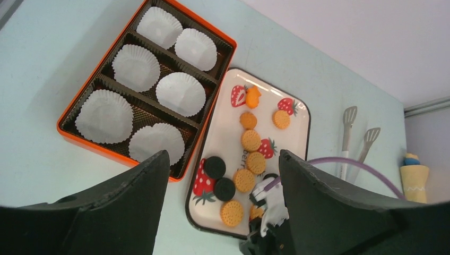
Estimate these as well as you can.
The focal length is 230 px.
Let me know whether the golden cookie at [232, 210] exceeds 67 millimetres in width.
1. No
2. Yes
1
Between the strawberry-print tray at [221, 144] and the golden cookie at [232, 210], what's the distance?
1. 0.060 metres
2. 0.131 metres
2
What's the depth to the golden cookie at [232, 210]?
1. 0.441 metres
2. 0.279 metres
1
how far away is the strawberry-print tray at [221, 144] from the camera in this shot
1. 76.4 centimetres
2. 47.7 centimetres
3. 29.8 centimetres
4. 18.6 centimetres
2
